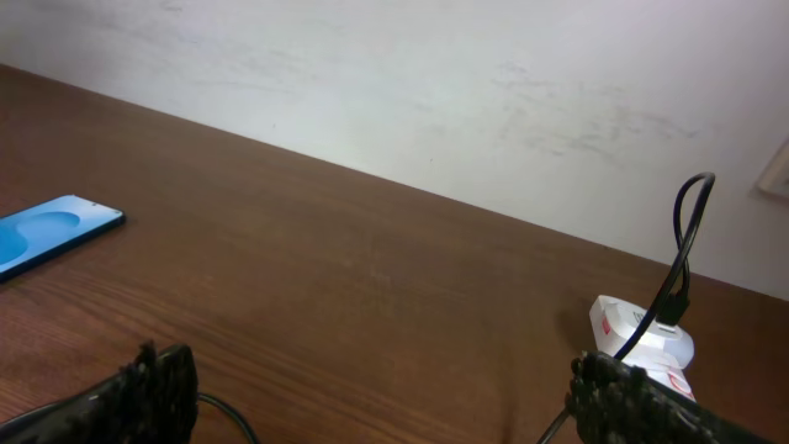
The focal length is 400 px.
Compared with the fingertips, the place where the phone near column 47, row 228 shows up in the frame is higher.
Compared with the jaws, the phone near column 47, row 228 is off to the left.
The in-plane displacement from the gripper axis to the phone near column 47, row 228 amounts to 32 centimetres left and 9 centimetres down.
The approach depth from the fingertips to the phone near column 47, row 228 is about 25 centimetres.
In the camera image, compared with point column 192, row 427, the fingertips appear higher.
